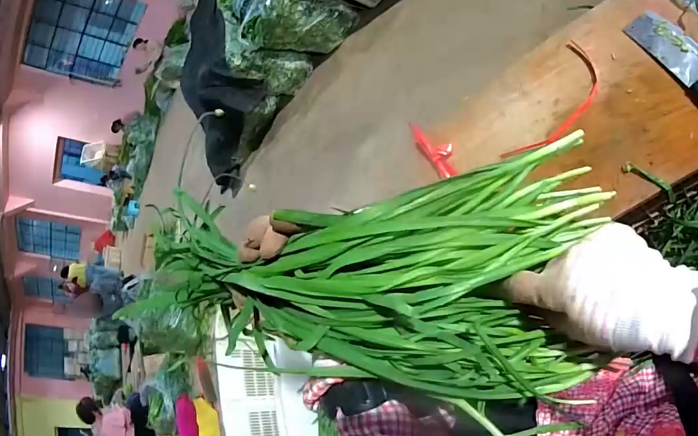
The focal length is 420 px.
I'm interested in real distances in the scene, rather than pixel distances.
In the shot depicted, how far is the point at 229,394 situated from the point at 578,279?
1286 millimetres

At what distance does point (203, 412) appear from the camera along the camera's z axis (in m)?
2.102

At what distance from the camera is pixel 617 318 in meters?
0.210

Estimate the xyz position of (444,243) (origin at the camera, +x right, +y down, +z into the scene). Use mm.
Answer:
(70, 19, 297)

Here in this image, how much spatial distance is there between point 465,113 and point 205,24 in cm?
171.7

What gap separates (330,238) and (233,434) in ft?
3.959

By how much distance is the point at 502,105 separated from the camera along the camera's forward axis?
0.702m

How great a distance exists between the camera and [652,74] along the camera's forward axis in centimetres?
48.3

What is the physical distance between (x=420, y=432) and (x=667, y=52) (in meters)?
0.635

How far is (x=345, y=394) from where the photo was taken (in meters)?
0.327

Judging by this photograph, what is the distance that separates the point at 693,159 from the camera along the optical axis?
1.362 ft

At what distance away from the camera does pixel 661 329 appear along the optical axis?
0.628ft

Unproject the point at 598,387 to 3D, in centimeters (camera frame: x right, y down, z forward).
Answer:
(31.5, 21.8, 43.2)

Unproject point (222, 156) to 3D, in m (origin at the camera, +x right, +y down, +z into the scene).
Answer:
(-0.738, -0.361, 2.305)

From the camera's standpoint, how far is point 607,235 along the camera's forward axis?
0.797ft

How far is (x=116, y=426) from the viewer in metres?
2.219
